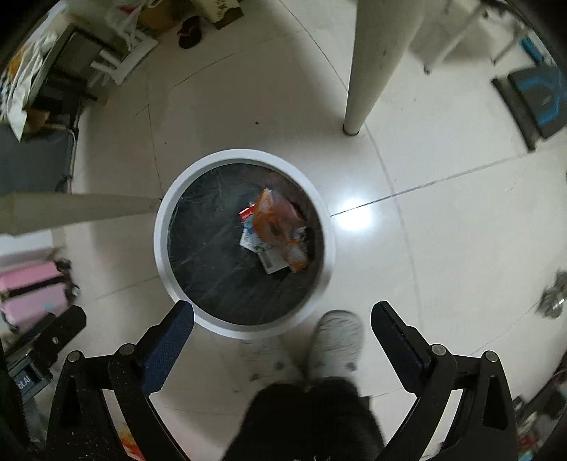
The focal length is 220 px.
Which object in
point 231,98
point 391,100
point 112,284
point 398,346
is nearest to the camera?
point 398,346

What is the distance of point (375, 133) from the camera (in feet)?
1.431

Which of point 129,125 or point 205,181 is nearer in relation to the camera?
point 205,181

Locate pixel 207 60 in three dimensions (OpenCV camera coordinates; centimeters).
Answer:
(-23.0, -55.7, 47.1)

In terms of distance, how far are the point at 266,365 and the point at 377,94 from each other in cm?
61.6

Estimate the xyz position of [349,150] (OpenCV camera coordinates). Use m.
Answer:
(0.154, -0.207, 0.453)

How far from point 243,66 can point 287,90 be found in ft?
0.533

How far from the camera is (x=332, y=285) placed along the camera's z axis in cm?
49.5

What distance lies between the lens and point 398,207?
0.449m

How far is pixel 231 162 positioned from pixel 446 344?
0.719m

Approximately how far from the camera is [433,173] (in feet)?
1.381

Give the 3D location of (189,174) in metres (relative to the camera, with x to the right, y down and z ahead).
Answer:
(-0.119, -0.085, 0.252)

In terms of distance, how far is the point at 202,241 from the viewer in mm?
332

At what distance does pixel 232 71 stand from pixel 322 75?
0.833 feet

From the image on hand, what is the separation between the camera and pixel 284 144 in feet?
1.560

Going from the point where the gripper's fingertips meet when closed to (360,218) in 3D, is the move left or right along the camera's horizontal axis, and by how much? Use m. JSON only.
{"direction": "right", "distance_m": 0.176}

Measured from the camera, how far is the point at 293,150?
0.474 metres

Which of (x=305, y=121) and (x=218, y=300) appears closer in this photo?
(x=218, y=300)

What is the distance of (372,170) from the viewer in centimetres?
45.0

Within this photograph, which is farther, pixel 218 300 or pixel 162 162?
pixel 162 162

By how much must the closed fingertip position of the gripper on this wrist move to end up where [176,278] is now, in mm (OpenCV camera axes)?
(-157, 20, 162)

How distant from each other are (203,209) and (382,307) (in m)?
0.297

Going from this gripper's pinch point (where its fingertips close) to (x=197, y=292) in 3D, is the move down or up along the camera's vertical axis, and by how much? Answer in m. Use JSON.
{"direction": "down", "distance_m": 0.043}

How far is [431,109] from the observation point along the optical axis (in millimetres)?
394

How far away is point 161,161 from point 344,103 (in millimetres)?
522

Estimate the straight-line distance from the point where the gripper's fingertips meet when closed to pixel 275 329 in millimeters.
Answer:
154

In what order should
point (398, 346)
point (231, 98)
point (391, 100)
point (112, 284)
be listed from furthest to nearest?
point (112, 284) → point (231, 98) → point (391, 100) → point (398, 346)
